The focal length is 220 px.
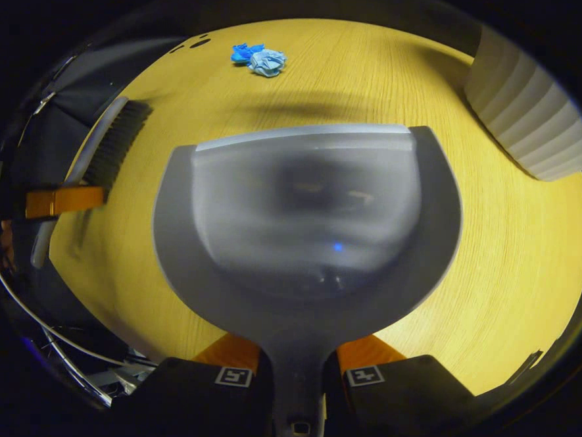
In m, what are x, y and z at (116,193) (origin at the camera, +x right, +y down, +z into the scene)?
(-0.223, -0.039, 0.197)

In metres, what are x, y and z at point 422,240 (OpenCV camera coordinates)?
(0.092, 0.017, 0.125)

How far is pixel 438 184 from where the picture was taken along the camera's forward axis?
0.388 feet

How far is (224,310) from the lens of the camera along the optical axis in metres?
0.120

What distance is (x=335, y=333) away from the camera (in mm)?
102

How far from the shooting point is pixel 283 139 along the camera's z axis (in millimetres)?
158

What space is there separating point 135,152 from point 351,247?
0.923ft

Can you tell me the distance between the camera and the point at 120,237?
18.2cm

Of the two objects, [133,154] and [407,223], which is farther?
[133,154]

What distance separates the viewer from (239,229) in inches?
6.48

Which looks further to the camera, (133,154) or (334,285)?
(133,154)

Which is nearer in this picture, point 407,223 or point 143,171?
point 407,223

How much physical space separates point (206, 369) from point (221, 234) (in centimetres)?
12.1

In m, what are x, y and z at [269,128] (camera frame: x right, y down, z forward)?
(-0.019, -0.093, 0.174)

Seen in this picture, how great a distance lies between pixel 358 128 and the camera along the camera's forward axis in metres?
0.147

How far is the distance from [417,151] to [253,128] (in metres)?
0.146

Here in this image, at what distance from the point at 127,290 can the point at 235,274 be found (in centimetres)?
14.6

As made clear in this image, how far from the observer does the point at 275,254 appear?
0.511 feet

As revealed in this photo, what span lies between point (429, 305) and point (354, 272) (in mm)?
68

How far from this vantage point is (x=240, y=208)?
16.9cm

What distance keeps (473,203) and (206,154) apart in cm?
24.1
